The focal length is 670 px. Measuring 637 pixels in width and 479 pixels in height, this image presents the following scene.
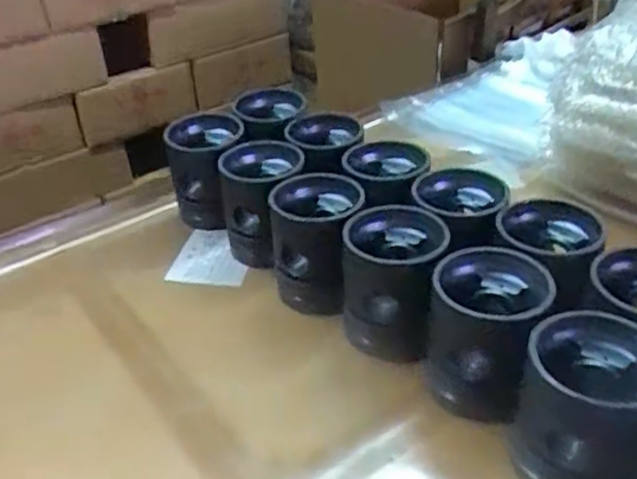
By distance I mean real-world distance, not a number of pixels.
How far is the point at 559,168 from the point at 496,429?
15.73 inches

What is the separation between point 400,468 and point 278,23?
1.824 meters

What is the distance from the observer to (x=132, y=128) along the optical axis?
2154mm

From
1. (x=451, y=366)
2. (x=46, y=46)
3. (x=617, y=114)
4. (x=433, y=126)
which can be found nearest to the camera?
(x=451, y=366)

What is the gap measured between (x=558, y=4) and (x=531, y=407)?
104.9cm

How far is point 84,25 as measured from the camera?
175.9 centimetres

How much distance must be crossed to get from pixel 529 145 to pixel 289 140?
0.352 meters

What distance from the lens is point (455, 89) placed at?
1113 millimetres

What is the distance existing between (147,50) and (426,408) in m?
1.734

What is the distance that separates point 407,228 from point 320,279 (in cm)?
10.1

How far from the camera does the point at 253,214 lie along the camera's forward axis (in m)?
0.724

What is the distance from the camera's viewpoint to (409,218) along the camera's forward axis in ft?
2.063

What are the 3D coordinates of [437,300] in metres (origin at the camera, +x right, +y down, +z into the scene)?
(0.092, 0.047, 0.515)

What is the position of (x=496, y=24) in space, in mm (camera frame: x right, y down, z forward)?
(316, -381, 1186)

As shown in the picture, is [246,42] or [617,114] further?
[246,42]

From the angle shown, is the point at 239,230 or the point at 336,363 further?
the point at 239,230

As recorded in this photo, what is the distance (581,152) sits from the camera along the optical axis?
77.7cm

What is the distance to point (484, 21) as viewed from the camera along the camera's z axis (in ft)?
3.834

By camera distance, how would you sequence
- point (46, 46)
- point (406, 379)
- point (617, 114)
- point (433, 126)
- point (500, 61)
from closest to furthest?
point (406, 379), point (617, 114), point (433, 126), point (500, 61), point (46, 46)

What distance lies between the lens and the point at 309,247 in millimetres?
639

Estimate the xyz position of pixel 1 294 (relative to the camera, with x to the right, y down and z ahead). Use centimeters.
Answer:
(-33.7, 5.9, 71.0)

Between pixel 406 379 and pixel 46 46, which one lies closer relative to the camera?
pixel 406 379

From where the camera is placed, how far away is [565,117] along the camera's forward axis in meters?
0.758
